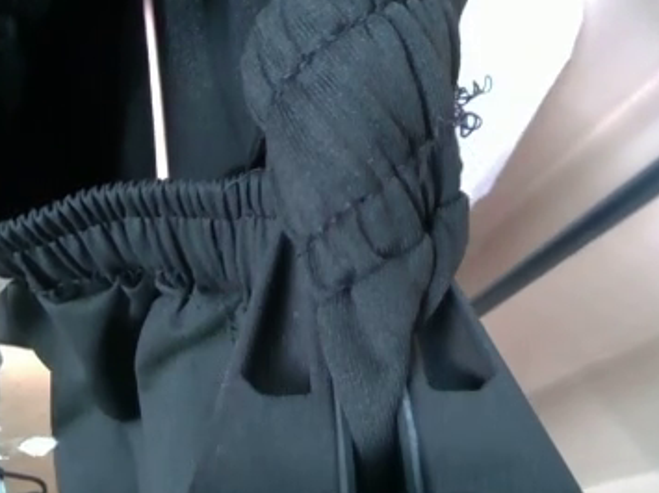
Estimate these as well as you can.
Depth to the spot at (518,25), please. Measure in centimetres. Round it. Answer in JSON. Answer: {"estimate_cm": 54}
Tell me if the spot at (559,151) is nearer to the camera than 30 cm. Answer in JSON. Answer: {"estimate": false}
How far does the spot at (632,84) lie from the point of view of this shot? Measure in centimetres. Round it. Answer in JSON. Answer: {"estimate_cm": 59}
